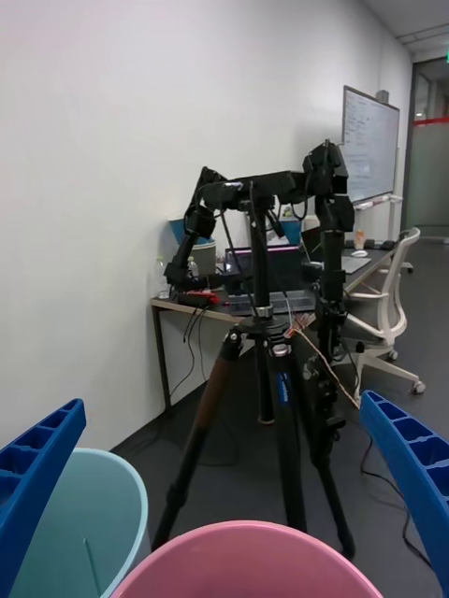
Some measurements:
<question>Depth of point column 299, row 263 from the viewer? In meters, please. Just the number.</question>
<answer>1.74</answer>
<question>Depth of point column 223, row 244 from the viewer? In meters, please. Just the number.</question>
<answer>2.17</answer>
<question>Depth of point column 247, row 40 from the viewer? In meters, please. Just the number.</question>
<answer>2.13</answer>
<question>Depth of point column 266, row 373 from the viewer? In meters, please. Just the number.</question>
<answer>0.76</answer>
<question>Depth of point column 383, row 64 from the viewer? In meters, please. Just the number.</question>
<answer>4.09</answer>
<question>Depth of point column 411, row 382 from the viewer? In meters, please. Just the number.</question>
<answer>2.22</answer>
<question>Along the viewing direction, how far away is point column 417, row 125? In meters, please. Just the number.</question>
<answer>5.55</answer>
<question>Straight-line distance, point column 247, row 40 to point column 223, row 244? In meters, please. Just the number.</question>
<answer>1.21</answer>
